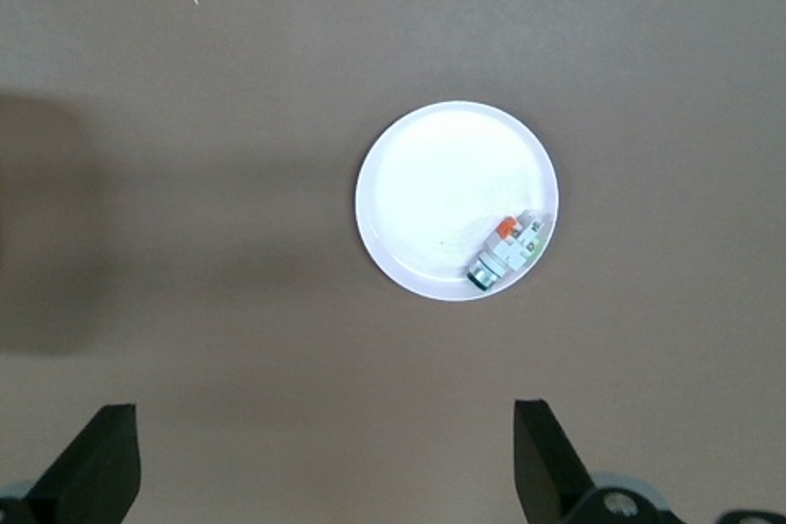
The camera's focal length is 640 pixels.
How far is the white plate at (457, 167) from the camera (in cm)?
58.9
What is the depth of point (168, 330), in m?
0.62
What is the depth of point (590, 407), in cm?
62.3
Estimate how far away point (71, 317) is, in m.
0.62
